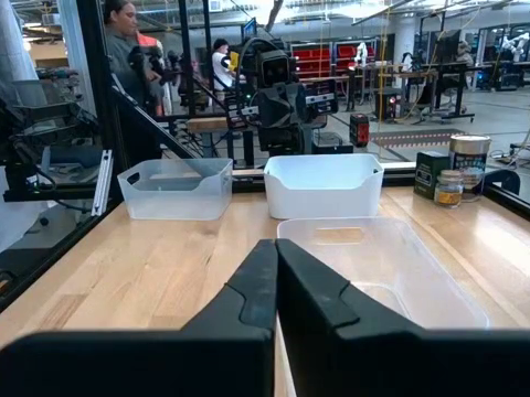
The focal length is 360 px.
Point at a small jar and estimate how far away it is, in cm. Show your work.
Pixel: (448, 188)
Opposite edges: (446, 207), (452, 170)
Span in the image = √((452 - 446)² + (207 - 170)²) = 37 px
Real span ≈ 6.4 cm
Distance from the camera = focal length × real span / span in the image = 360 × 6.4 / 37 = 62.3 cm
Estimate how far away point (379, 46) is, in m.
4.484
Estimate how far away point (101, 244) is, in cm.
57.3
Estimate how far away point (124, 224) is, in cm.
65.1
